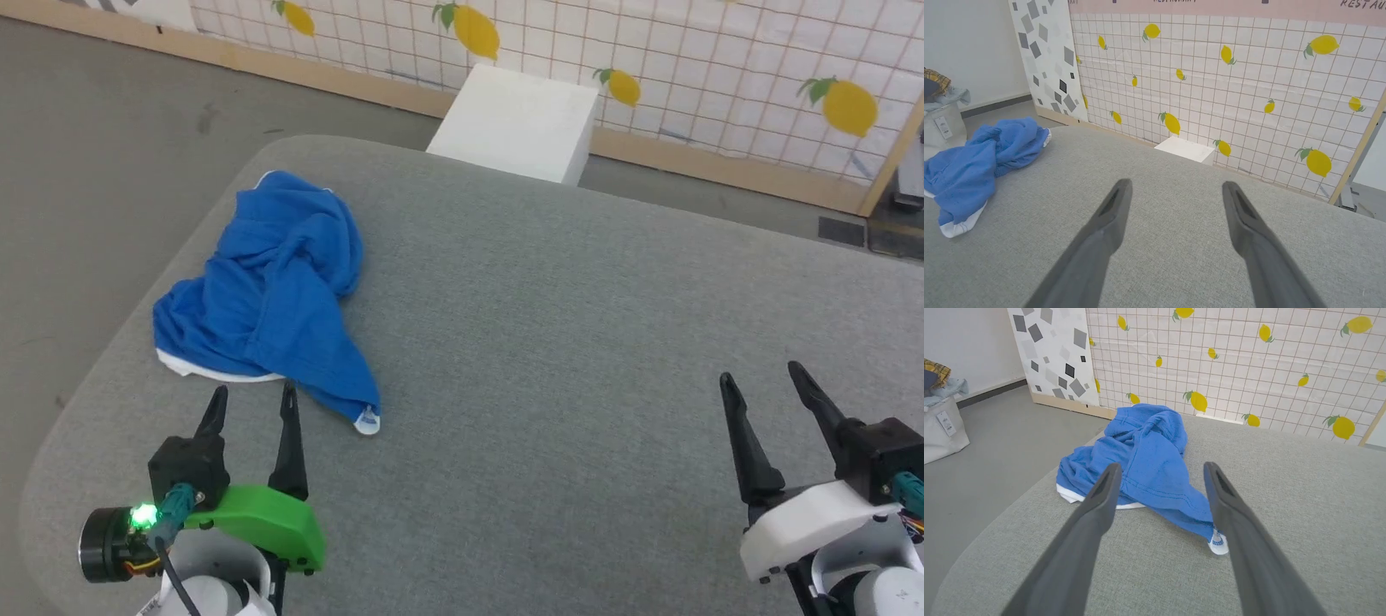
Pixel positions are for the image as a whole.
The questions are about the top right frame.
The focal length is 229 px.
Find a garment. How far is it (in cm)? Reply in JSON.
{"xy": [972, 172], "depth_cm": 31.6}
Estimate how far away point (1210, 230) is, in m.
0.287
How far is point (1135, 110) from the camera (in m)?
1.105
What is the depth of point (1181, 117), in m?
0.977
